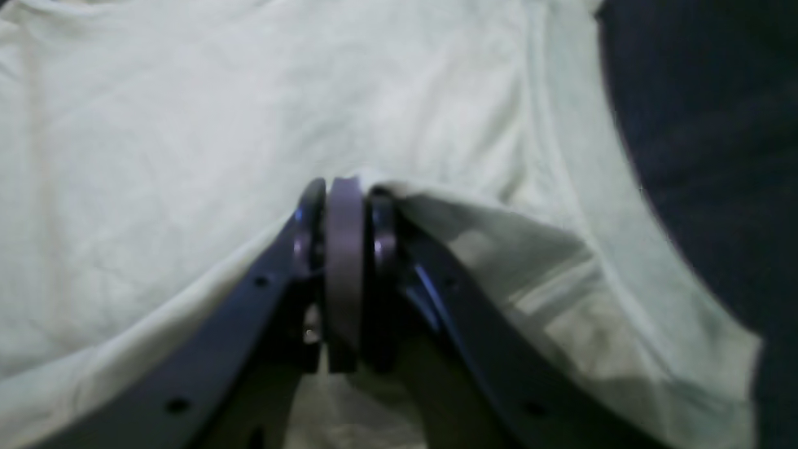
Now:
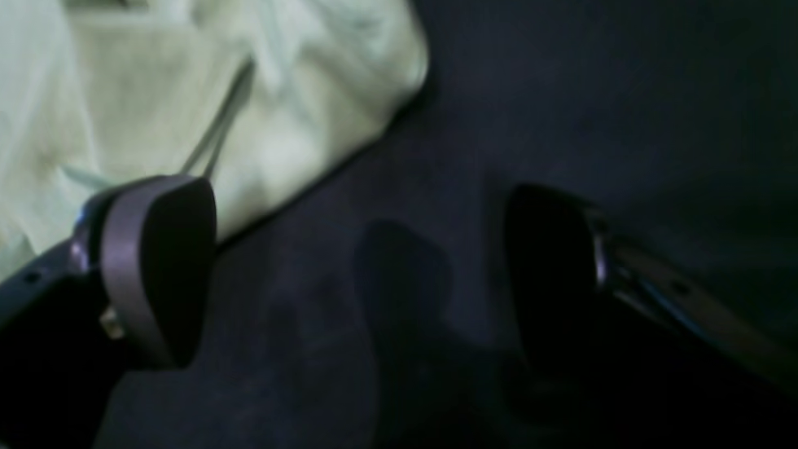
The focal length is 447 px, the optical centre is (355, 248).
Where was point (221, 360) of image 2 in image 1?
out of view
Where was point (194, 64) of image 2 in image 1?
hidden
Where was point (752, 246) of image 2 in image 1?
out of view
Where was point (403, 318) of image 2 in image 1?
out of view
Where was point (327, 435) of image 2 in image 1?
out of view
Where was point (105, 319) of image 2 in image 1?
on the gripper
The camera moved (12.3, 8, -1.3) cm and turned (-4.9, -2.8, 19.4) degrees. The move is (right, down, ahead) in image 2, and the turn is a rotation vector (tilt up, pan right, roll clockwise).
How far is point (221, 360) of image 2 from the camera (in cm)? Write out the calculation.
In image 1: out of view, so can't triangulate
Estimated depth ≈ 20.1 cm
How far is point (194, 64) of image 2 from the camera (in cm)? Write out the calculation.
In image 1: hidden, so can't triangulate
Estimated depth ≈ 19.8 cm
